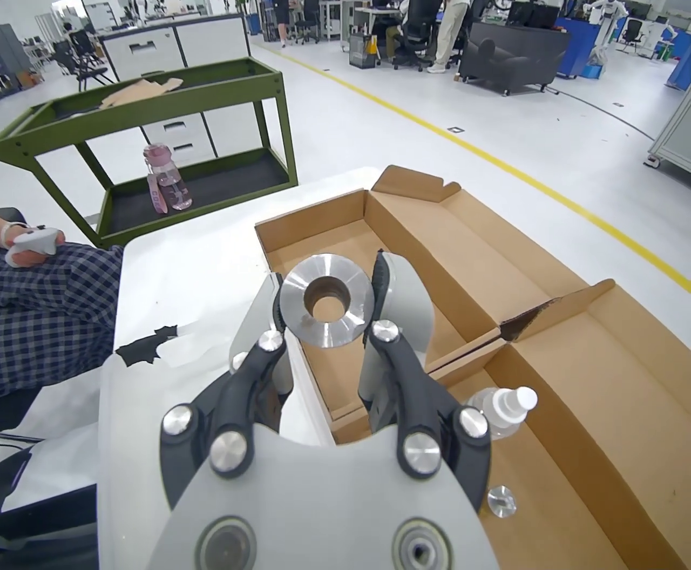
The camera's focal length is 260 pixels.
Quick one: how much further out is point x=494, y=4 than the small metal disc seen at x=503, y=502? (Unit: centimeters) The extra depth of point x=494, y=4 over the small metal disc seen at x=503, y=502 is 277.0 cm.
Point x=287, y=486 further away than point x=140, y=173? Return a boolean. False
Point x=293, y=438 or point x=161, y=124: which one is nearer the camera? Of point x=293, y=438 and point x=161, y=124, the shallower in depth is point x=293, y=438.
